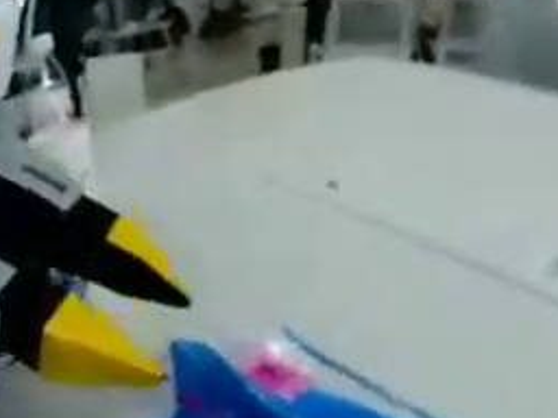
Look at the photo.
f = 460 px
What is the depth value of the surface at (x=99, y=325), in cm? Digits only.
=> 15
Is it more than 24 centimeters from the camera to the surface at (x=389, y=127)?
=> yes
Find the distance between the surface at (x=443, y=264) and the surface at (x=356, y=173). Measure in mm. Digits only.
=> 157
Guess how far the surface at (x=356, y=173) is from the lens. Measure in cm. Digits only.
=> 41
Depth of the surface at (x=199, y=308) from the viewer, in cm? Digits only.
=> 26
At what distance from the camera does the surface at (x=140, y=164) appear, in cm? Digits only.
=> 52
